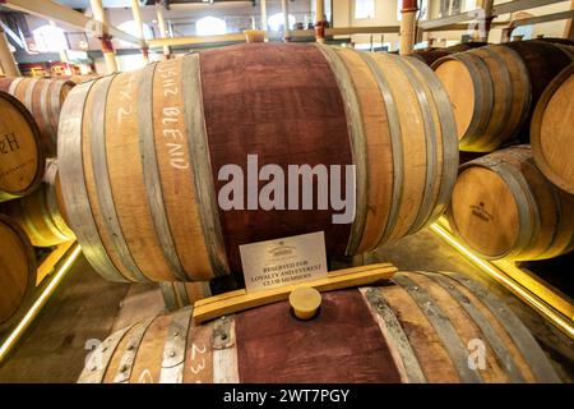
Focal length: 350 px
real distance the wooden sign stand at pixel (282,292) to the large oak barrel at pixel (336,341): 6.6 inches
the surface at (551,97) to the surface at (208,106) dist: 41.5 inches
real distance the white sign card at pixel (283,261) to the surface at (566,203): 39.3 inches
